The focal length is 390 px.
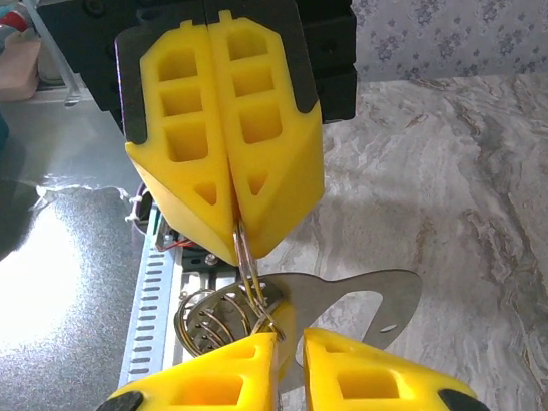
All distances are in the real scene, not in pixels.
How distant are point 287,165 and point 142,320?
1.216 ft

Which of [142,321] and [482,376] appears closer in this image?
[482,376]

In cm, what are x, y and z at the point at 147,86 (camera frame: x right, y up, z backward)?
(-3.3, 3.1, -10.3)

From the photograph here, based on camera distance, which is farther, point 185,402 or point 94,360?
point 94,360

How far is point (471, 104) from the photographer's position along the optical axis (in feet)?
2.05

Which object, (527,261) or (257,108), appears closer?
(257,108)

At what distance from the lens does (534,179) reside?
514mm

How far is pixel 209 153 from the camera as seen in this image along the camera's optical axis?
0.10 m

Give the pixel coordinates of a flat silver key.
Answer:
(367, 296)

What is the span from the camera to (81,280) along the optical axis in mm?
447

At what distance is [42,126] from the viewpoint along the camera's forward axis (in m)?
0.63

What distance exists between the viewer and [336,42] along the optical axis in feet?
0.47

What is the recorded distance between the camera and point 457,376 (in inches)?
14.17

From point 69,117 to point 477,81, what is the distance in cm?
69.4

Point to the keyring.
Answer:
(244, 258)

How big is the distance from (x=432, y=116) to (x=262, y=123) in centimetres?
57.9

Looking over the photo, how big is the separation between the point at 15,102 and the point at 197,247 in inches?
18.62

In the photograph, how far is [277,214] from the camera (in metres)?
0.10

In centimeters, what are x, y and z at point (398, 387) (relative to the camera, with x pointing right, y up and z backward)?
(2.2, -3.3, -7.0)
